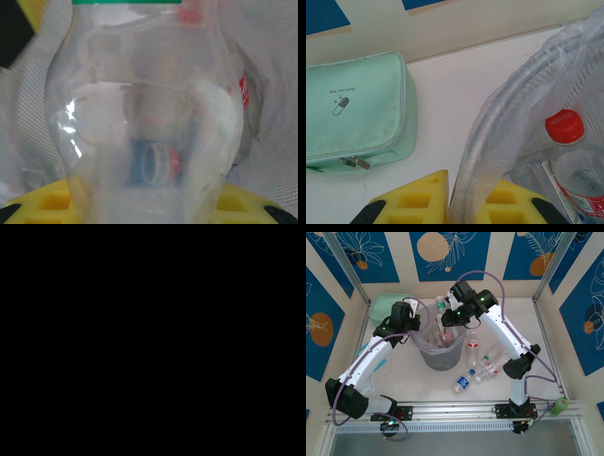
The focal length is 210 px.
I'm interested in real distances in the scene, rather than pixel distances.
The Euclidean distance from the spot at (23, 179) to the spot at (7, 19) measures 13.6 cm.
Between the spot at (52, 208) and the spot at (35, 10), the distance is 13.7 cm.
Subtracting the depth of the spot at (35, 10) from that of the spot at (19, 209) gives -8.4 cm.
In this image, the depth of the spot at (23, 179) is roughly 18.6 cm.
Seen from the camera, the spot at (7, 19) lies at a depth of 13.1 cm.
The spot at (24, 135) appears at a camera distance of 19.6 cm.
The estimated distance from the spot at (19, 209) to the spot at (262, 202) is 7.4 cm.
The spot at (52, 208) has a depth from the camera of 7.2 cm.
